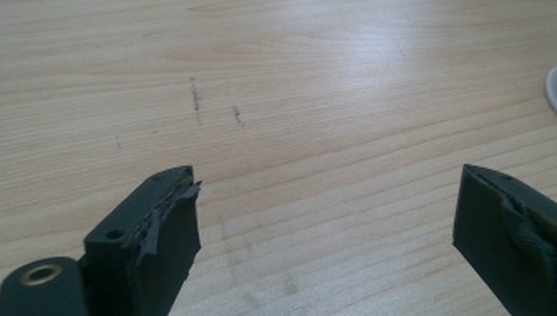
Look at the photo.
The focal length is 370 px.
closer one (pixel x=365, y=247, pixel x=188, y=147): Pixel x=365, y=247
depth reading for pixel x=73, y=87: 0.221m
camera depth of pixel x=306, y=200: 0.172m
farther from camera (pixel x=530, y=279 vs pixel x=387, y=315): Pixel x=387, y=315
camera range to pixel x=532, y=249: 0.069m
Distance (pixel x=306, y=200, pixel x=387, y=315): 0.060m
